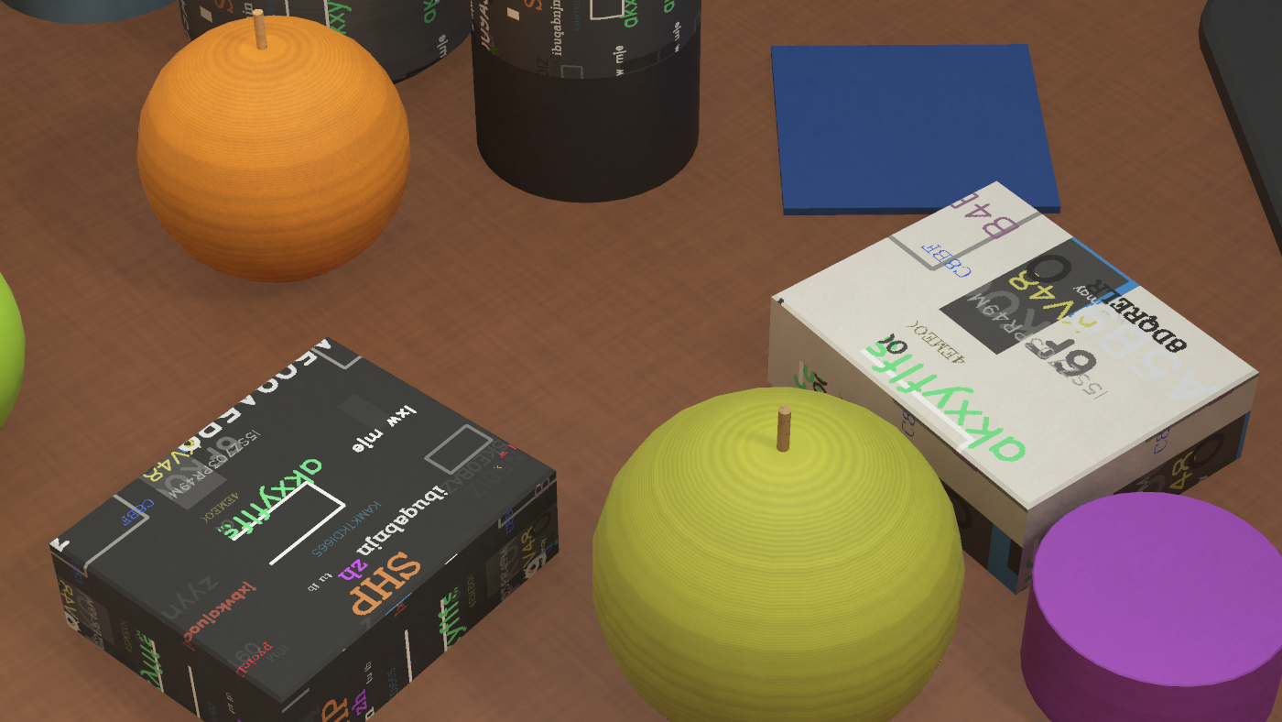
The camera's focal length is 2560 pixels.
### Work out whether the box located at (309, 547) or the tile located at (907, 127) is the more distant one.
The tile is the farther one.

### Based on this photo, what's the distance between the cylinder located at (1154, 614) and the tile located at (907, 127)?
I get 20.0 centimetres.

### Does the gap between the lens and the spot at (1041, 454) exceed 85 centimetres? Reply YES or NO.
NO.

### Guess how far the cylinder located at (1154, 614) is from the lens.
The cylinder located at (1154, 614) sits about 52.7 centimetres away.

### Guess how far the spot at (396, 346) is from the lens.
Roughly 62.6 centimetres.

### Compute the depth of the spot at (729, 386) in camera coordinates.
The camera is 61.6 centimetres from the spot at (729, 386).

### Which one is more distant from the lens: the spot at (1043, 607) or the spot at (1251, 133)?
The spot at (1251, 133) is farther.

